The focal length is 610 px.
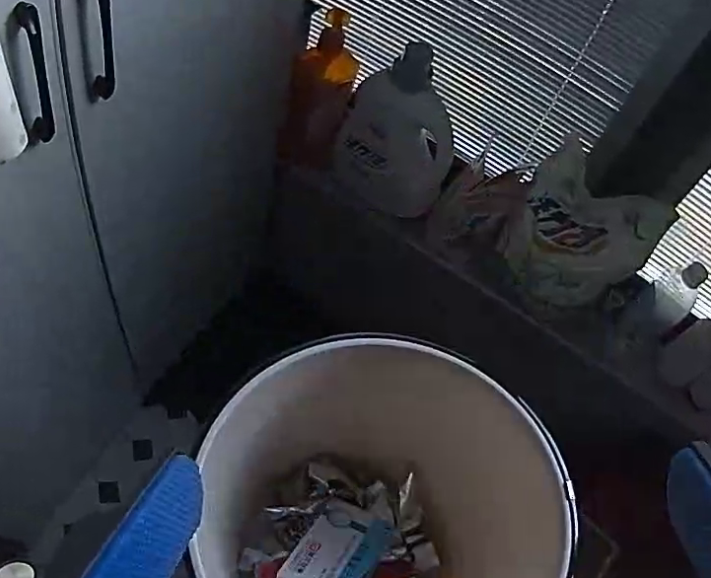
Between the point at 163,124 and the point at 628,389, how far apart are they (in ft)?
2.30

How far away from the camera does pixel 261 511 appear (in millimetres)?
506

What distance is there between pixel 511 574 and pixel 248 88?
1.857ft

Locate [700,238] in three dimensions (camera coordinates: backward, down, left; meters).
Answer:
(-0.719, -0.069, -0.461)

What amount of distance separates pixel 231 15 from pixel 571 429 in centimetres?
80.3

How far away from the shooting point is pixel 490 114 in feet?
2.57

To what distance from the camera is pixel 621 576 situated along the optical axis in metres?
0.98

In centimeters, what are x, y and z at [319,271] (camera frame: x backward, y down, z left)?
(-102.7, -2.9, 6.2)

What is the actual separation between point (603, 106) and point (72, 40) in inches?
23.60

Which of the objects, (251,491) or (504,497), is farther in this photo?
(251,491)

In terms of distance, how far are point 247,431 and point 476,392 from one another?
0.516 ft

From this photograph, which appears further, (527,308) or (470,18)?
(527,308)

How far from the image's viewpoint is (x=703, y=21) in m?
0.54

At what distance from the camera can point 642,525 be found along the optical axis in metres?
0.95

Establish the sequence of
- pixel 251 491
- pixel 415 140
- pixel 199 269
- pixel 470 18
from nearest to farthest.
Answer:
1. pixel 251 491
2. pixel 470 18
3. pixel 415 140
4. pixel 199 269

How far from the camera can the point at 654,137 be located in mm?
668

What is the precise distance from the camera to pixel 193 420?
3.359 feet

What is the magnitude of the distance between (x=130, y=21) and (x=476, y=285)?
58.0 centimetres

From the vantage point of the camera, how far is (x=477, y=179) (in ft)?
2.57

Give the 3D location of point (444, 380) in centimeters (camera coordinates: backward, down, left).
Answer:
(-40.7, 6.2, -6.0)

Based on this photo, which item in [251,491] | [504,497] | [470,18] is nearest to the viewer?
[504,497]

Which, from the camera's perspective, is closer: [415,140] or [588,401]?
[415,140]

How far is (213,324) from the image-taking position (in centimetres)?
108.8
